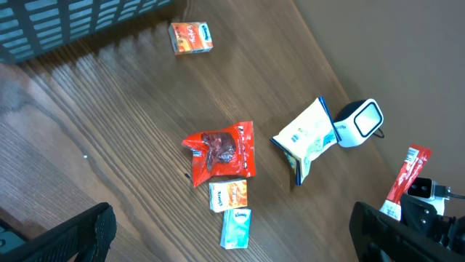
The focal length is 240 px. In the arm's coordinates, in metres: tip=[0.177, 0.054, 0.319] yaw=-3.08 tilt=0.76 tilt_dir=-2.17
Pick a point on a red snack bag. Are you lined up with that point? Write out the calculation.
Red snack bag: at (223, 148)
Spot straight below the gripper: (128, 172)
Offset right in the image ≈ 0.151 m
Offset up in the image ≈ 0.041 m
Image right, in the arm's axes = (cos(yaw), sin(yaw)) = (cos(-3.08), sin(-3.08)) = (-0.998, -0.062)
Image up, in the arm's axes = (-sin(yaw), cos(yaw)) = (0.062, -0.998)
Move = offset right * image right + offset up * image up = 0.151 * (-0.998, -0.062) + 0.041 * (0.062, -0.998) = (-0.148, -0.050) m
Target = tip + move = (0.177, 0.054) + (-0.148, -0.050) = (0.029, 0.004) m
Length of the move = sqrt((-0.148)^2 + (-0.050)^2) = 0.156 m
Lined up (within 0.02 m)? 0.156 >= 0.02, so no
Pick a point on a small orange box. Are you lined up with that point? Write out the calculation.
Small orange box: at (189, 33)
Spot straight below the gripper: (128, 172)
Offset right in the image ≈ 0.089 m
Offset up in the image ≈ 0.252 m
Image right, in the arm's axes = (cos(yaw), sin(yaw)) = (cos(-3.08), sin(-3.08)) = (-0.998, -0.062)
Image up, in the arm's axes = (-sin(yaw), cos(yaw)) = (0.062, -0.998)
Move = offset right * image right + offset up * image up = 0.089 * (-0.998, -0.062) + 0.252 * (0.062, -0.998) = (-0.073, -0.257) m
Target = tip + move = (0.177, 0.054) + (-0.073, -0.257) = (0.104, -0.203) m
Length of the move = sqrt((-0.073)^2 + (-0.257)^2) = 0.267 m
Lined up (within 0.02 m)? 0.267 >= 0.02, so no
